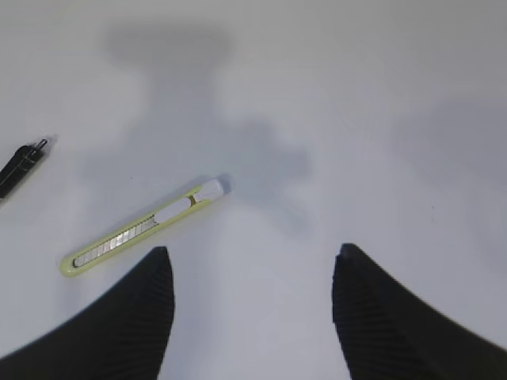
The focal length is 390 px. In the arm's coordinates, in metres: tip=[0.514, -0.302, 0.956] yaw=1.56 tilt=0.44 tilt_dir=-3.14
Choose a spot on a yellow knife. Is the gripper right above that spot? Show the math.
Yellow knife: at (142, 225)
Where the gripper would land: (247, 212)
Error right in the image ≈ -0.075 m
Error up in the image ≈ -0.008 m
Image right, in the arm's axes = (cos(yaw), sin(yaw)) = (cos(1.56), sin(1.56)) = (0.011, 1.000)
Image up, in the arm's axes = (-sin(yaw), cos(yaw)) = (-1.000, 0.011)
Move = error right × image right + error up × image up = -0.075 × (0.011, 1.000) + (-0.008) × (-1.000, 0.011) = (0.007, -0.075) m
Goal = tip + move = (0.514, -0.302) + (0.007, -0.075) = (0.521, -0.377) m
Length of the move = √(0.007² + (-0.075)²) = 0.075 m
Lined up (within 0.02 m)? 0.075 ≥ 0.02, so no
